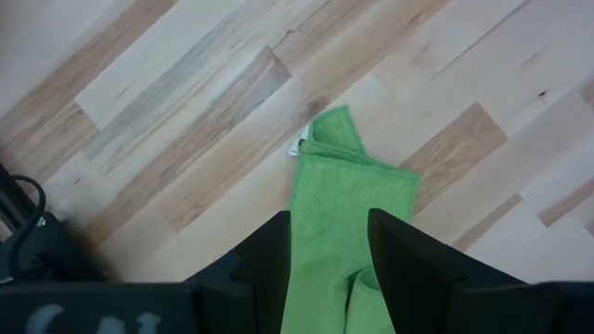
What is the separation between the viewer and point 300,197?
0.922ft

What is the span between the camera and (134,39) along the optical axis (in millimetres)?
304

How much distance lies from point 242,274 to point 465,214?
28.2 cm

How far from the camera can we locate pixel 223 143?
0.300m

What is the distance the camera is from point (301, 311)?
0.901 ft

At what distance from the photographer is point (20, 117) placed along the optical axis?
0.315 meters

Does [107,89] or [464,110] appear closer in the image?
[464,110]

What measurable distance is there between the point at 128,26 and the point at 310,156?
0.226 m

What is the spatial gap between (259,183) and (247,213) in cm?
3.2

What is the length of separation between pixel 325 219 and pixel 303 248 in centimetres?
3.4

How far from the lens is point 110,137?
1.013 feet

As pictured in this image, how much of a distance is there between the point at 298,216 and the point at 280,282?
20.1 centimetres

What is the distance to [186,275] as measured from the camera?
1.005ft

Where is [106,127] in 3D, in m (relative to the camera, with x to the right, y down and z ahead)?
(-0.194, -0.040, 0.309)

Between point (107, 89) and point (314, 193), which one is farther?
point (107, 89)

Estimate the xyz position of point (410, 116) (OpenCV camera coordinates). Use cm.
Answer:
(10.8, -4.8, 28.6)

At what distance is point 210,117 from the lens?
11.84 inches

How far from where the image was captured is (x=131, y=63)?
0.305 metres

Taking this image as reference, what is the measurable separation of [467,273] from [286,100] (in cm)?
25.4

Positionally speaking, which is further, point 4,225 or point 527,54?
point 4,225

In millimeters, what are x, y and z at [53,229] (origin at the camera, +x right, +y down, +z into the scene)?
(-234, 61, 291)
